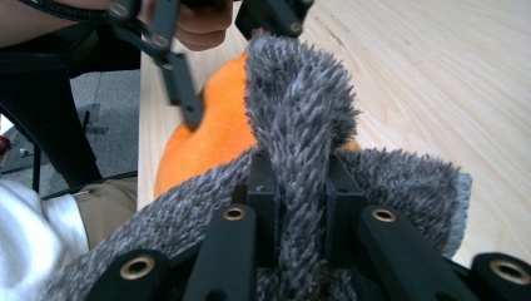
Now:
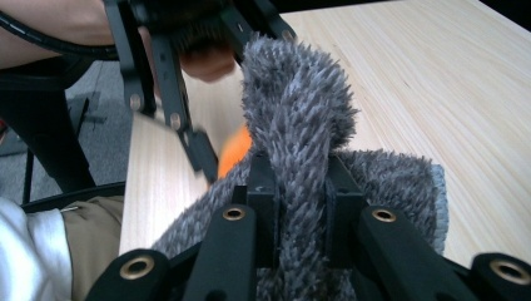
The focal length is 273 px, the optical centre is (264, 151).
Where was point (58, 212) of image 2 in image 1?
[70, 196]
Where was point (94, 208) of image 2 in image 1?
[106, 187]
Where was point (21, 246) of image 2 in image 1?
[38, 219]
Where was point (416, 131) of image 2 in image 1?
[422, 79]
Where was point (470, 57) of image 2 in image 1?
[466, 14]
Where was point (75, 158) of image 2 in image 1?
[82, 150]
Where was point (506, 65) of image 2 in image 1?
[504, 18]
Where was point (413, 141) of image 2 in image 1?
[420, 88]
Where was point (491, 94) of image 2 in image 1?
[492, 43]
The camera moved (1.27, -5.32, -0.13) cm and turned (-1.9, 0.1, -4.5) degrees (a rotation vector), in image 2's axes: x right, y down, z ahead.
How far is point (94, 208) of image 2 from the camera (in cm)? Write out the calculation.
Match in image 1: (106, 187)
Lens distortion: small
Corrected for the turn = (106, 187) rotated by (1.9, -0.1, 4.5) degrees = (104, 165)
Disparity in y = 165 - 208 = -43 px
Pixels from centre = 165 - 151 = 14 px
Depth = (focal length * move down - pixels from centre * move ahead) / disparity = (273 * (-5.32) - 14 * (-0.13)) / (-43) = (-1452.36 - (-1.82)) / (-43) = -1450.54 / (-43) = 33.7 cm
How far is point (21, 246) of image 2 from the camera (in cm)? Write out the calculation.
Match in image 1: (38, 219)
Lens distortion: small
Corrected for the turn = (38, 219) rotated by (1.9, -0.1, 4.5) degrees = (34, 192)
Disparity in y = 192 - 246 = -54 px
Pixels from centre = 192 - 151 = 41 px
Depth = (focal length * move down - pixels from centre * move ahead) / disparity = (273 * (-5.32) - 41 * (-0.13)) / (-54) = (-1452.36 - (-5.33)) / (-54) = -1447.03 / (-54) = 26.8 cm
